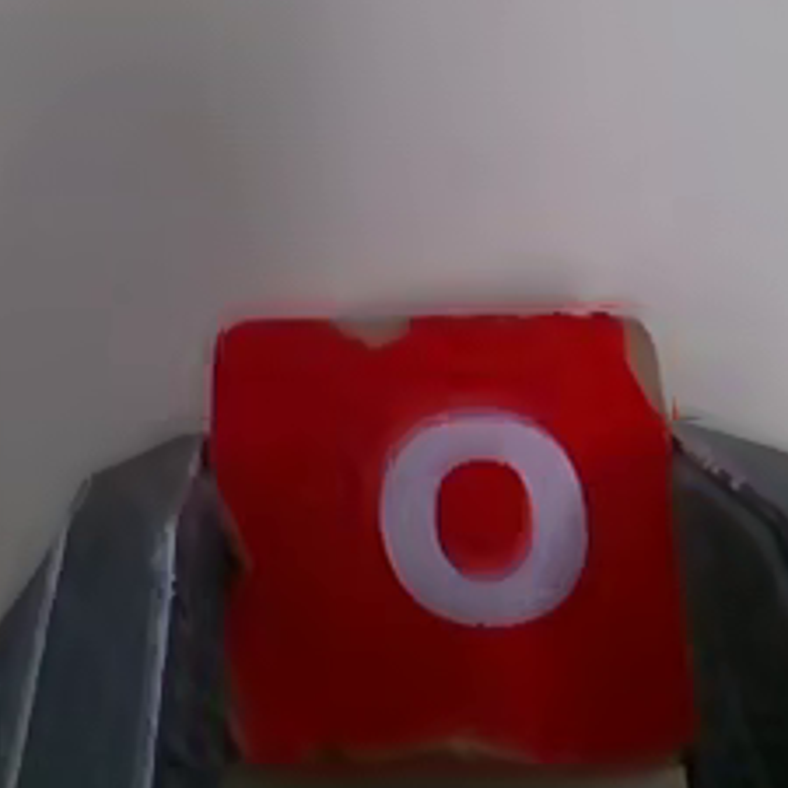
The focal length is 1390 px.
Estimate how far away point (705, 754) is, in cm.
8.3
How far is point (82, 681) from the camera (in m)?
0.068
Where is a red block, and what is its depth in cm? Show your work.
Pixel: (446, 485)
Edges: (446, 316), (455, 758)
Size in the image = sqrt((455 - 446)^2 + (758 - 316)^2) = 442 px
Physical size: about 2.9 cm
Distance = focal length * physical size / size in the image = 1390 * 2.9 / 442 = 9.1 cm
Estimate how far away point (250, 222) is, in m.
0.110
